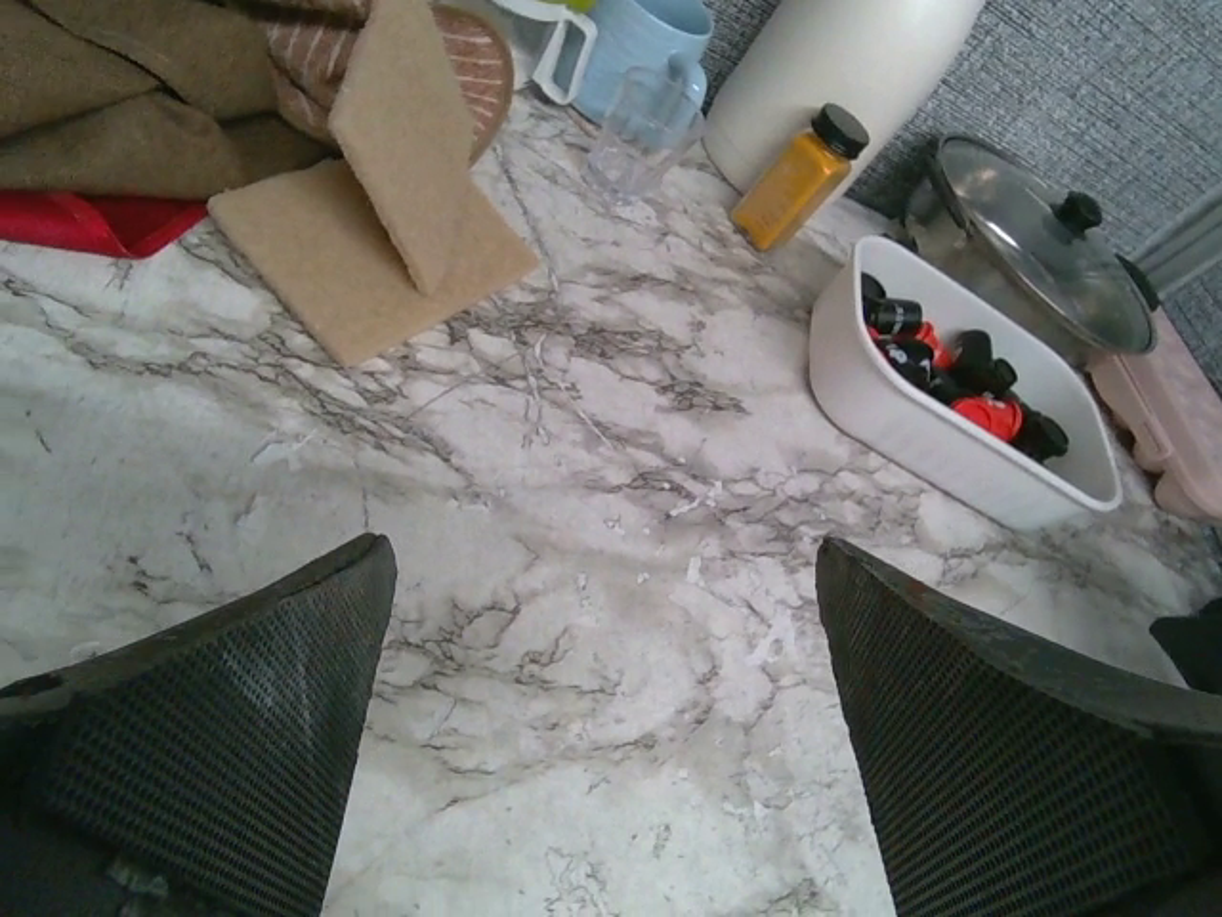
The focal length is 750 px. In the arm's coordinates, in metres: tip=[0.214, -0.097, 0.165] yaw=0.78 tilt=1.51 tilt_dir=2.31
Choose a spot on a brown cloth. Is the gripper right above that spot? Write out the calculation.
Brown cloth: at (134, 96)
Going straight down, the gripper lands at: (380, 745)
Offset right in the picture ≈ -0.153 m
Offset up in the picture ≈ 0.226 m
Picture right, in the arm's axes = (cos(yaw), sin(yaw)) = (cos(0.78), sin(0.78)) = (0.711, 0.703)
Picture up, in the arm's axes = (-sin(yaw), cos(yaw)) = (-0.703, 0.711)
Move = offset right * picture right + offset up * picture up = -0.153 * (0.711, 0.703) + 0.226 * (-0.703, 0.711) = (-0.268, 0.053) m
Target = tip + move = (0.214, -0.097) + (-0.268, 0.053) = (-0.054, -0.044) m
Distance to move = sqrt((-0.268)^2 + 0.053^2) = 0.273 m
Lined up (within 0.02 m)? 0.273 >= 0.02, so no
